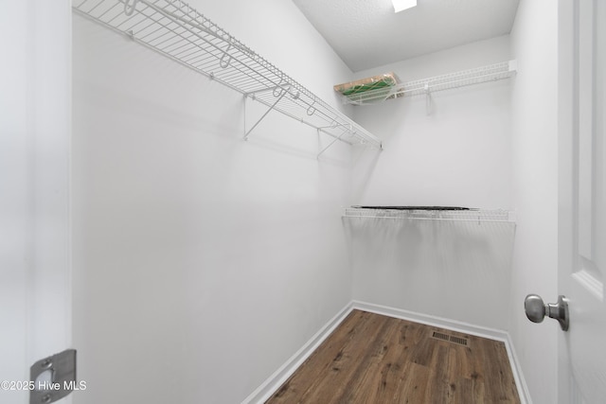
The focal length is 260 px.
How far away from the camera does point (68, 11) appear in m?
0.42

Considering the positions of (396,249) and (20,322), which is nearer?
(20,322)

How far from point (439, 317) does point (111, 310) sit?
8.32 ft

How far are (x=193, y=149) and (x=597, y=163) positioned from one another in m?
1.22

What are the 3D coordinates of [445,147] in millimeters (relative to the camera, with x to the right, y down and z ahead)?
(1310, -505, 2352)

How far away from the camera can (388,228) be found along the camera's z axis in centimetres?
259

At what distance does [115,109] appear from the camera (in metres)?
0.87

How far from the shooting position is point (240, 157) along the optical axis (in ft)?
4.49

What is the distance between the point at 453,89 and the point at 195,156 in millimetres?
2338

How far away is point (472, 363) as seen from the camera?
184 centimetres

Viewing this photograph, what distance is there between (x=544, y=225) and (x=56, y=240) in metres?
1.67

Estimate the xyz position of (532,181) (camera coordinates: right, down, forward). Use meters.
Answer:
(1.24, -0.11, 1.38)

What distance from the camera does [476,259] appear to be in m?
2.23

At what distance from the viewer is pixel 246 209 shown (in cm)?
141

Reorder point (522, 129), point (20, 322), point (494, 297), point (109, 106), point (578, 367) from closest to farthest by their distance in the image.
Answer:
point (20, 322) → point (578, 367) → point (109, 106) → point (522, 129) → point (494, 297)

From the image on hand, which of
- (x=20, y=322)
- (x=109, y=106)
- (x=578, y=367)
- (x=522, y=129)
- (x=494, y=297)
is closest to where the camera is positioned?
(x=20, y=322)

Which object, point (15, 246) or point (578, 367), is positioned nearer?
point (15, 246)

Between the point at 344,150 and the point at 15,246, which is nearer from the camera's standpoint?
the point at 15,246

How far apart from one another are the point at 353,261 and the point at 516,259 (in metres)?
1.37

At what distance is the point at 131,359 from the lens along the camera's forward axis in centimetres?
92

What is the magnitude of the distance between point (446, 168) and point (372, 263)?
3.82ft

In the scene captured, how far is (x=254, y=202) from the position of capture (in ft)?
4.80

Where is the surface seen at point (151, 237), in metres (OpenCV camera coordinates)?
(-0.58, 0.13, 0.98)
